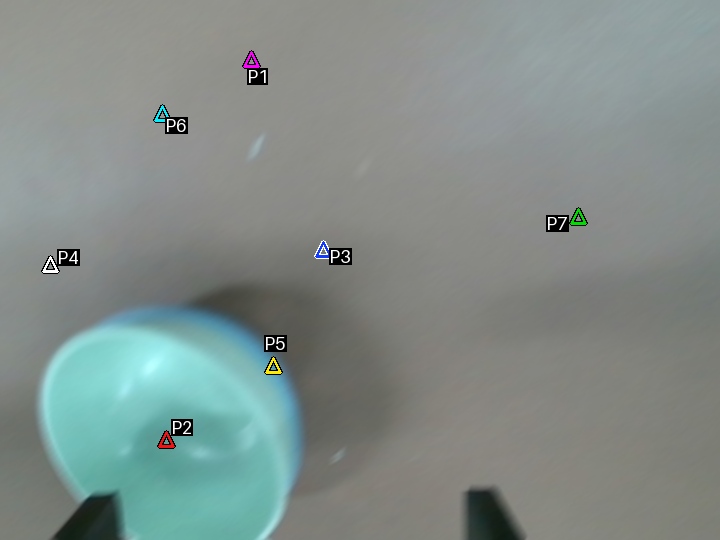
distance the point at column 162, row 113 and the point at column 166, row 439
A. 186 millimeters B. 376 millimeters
A.
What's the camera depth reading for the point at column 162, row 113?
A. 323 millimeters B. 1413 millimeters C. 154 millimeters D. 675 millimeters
A.
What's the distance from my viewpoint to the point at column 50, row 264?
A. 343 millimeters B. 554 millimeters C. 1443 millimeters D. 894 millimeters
A.
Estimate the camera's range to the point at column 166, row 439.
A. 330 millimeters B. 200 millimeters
A.
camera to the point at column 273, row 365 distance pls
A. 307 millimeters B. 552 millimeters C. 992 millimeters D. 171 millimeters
A.
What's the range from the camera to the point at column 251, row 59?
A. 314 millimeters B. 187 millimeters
A.
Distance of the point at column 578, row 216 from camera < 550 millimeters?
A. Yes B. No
A.
